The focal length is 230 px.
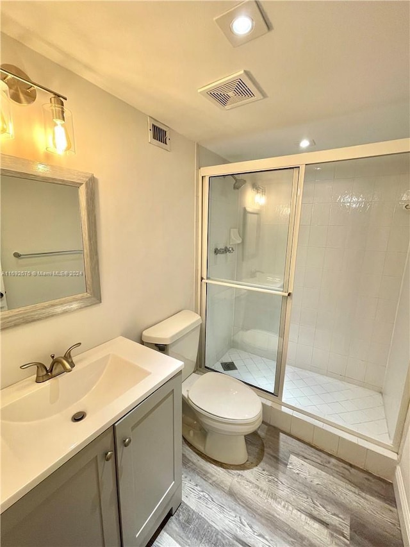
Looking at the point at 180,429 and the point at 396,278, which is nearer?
the point at 180,429

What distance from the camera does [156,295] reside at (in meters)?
1.64

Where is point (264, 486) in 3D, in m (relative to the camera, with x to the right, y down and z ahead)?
(0.36, 1.29, 1.39)

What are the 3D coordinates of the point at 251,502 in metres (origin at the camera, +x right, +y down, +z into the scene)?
(0.26, 1.30, 1.30)

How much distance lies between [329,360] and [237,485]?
1464mm

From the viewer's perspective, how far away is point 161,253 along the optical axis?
1642 millimetres

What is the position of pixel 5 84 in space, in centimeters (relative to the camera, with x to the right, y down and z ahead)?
(-72, -68, 83)

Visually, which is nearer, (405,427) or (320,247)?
(405,427)

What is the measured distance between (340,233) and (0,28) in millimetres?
2442

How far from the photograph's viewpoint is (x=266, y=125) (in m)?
1.55

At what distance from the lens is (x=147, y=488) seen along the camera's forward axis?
3.39 feet

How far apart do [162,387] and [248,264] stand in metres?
1.45

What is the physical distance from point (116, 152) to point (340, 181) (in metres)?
1.91

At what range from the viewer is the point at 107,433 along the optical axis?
818 millimetres

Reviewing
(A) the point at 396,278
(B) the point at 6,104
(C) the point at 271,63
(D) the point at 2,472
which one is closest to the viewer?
(D) the point at 2,472

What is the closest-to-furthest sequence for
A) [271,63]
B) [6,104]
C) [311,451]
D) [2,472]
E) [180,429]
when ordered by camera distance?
[2,472] → [6,104] → [271,63] → [180,429] → [311,451]

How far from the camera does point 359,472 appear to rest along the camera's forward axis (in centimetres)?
149

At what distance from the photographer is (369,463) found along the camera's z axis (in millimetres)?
1491

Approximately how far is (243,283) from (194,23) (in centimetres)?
166

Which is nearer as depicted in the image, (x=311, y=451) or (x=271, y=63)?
(x=271, y=63)

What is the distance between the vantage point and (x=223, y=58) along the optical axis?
37.6 inches

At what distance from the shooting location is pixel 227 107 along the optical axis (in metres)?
1.32

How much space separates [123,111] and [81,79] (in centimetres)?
23
